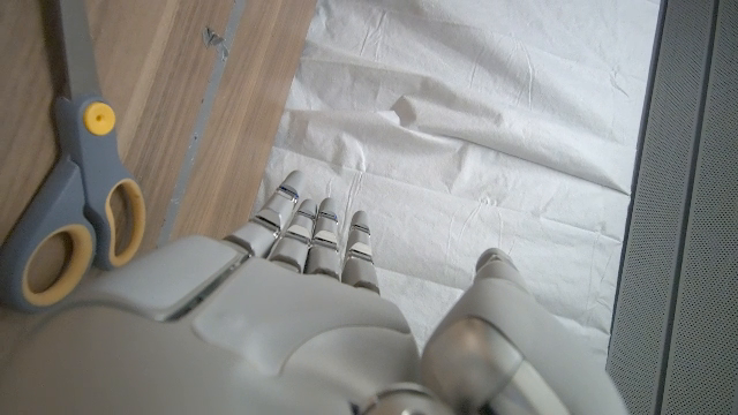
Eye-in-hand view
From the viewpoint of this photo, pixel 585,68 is 65.2 cm away.
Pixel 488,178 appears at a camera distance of 61.6 cm.
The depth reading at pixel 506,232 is 60.7 cm.
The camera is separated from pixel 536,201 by 62.7 cm.
